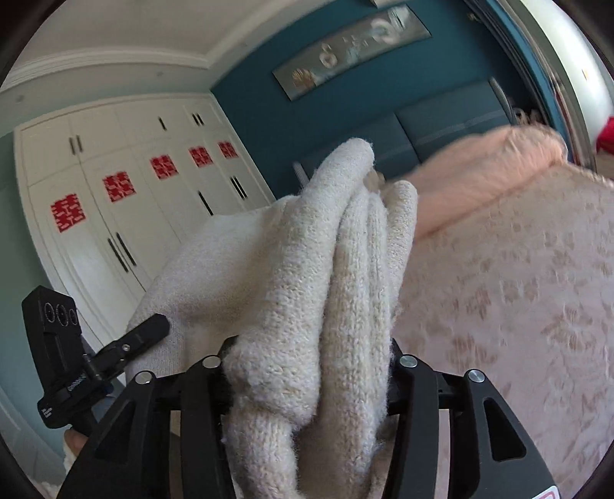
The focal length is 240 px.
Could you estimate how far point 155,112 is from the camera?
133.4 cm

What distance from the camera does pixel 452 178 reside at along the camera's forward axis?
3.104 ft

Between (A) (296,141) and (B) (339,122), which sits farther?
(A) (296,141)

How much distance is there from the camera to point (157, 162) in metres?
1.30

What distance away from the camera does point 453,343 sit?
17.35 inches

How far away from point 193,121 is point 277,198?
1127 millimetres

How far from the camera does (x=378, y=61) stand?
4.448ft

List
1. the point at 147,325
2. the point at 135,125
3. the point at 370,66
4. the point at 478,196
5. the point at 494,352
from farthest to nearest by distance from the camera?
1. the point at 370,66
2. the point at 135,125
3. the point at 478,196
4. the point at 494,352
5. the point at 147,325

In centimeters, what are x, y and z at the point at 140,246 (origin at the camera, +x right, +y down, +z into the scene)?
(-93.4, -6.8, 108.8)

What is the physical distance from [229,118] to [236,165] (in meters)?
0.61

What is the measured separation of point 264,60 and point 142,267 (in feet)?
6.71

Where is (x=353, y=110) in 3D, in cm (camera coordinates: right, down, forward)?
(36.4, -118.8, 162.4)

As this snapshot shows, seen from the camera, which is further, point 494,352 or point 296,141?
point 296,141

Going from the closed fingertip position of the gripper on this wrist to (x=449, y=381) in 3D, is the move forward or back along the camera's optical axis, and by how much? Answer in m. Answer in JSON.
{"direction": "back", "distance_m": 0.058}

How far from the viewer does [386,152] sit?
1584mm

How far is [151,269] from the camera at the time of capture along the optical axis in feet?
3.64

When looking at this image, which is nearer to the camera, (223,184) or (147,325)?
(147,325)

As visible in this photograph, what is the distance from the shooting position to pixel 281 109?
183.3 cm

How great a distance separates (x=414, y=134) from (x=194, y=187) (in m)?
1.66

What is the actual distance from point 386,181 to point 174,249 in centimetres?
151.1

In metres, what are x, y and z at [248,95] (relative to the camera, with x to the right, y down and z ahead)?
(-0.578, -1.583, 1.856)

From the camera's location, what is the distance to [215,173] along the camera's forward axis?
1.75 m

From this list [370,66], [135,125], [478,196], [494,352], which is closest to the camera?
[494,352]

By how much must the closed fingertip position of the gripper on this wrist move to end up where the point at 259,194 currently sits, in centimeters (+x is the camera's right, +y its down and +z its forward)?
(-45.3, -63.5, 201.9)

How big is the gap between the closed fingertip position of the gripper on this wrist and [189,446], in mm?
93

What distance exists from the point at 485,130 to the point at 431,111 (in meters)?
0.43

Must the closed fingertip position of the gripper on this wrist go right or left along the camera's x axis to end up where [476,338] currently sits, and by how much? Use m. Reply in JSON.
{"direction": "right", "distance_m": 0.370}
